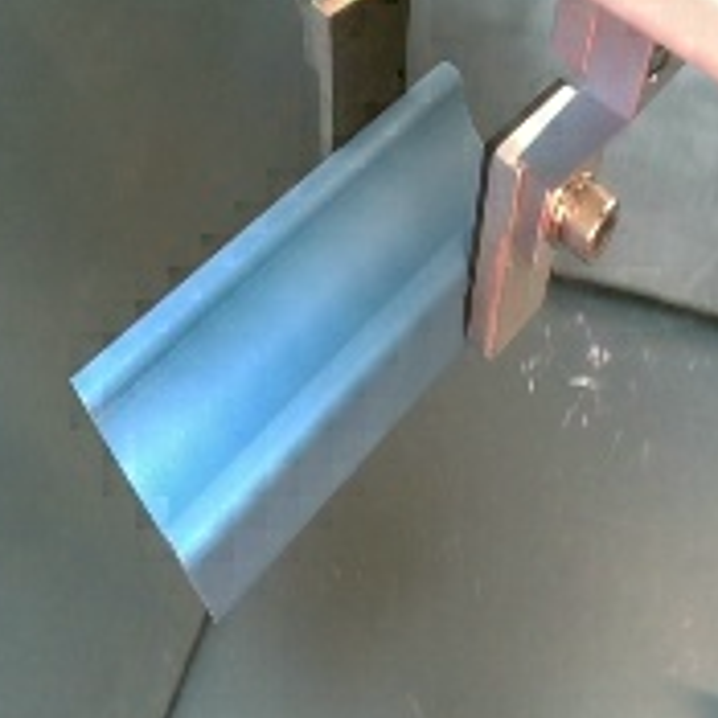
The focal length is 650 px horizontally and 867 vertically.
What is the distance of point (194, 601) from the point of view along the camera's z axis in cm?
25.8

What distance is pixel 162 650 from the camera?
0.246 m

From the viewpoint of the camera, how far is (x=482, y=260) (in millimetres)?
130

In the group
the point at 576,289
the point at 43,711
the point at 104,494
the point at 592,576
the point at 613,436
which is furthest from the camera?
the point at 576,289

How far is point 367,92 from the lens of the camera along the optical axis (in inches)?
5.85

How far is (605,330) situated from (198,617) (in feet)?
0.703

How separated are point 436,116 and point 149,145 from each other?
0.155 m

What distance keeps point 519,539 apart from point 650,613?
5.6cm

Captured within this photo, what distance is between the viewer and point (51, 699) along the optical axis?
0.717ft

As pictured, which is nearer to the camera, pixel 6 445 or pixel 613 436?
pixel 6 445

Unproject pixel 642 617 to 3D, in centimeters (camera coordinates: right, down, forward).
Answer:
(11.4, 7.8, 25.1)

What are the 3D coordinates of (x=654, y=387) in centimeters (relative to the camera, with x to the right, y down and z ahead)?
(14.0, 1.0, 29.9)

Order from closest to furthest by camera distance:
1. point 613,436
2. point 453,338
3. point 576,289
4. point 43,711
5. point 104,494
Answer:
1. point 453,338
2. point 43,711
3. point 104,494
4. point 613,436
5. point 576,289

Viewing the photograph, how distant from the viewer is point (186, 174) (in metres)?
0.281

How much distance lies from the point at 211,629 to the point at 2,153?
0.156 metres

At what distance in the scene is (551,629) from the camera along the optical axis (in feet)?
0.828

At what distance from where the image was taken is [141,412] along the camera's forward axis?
11.4 centimetres

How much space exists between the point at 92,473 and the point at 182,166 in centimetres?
10.5

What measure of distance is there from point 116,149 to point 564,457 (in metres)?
0.214

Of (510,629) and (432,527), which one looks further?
(432,527)

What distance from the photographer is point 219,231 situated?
0.948ft

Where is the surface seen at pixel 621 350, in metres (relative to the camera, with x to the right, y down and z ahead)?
(0.129, -0.003, 0.309)

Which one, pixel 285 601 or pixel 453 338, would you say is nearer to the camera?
pixel 453 338
